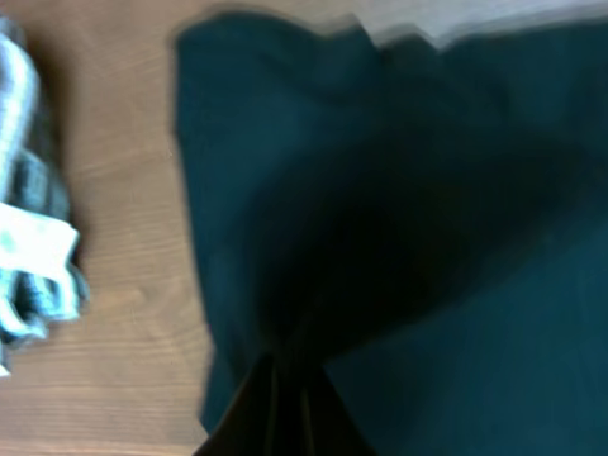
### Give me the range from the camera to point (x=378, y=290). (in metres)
Depth: 0.23 m.

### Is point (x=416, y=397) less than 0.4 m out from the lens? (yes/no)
Yes

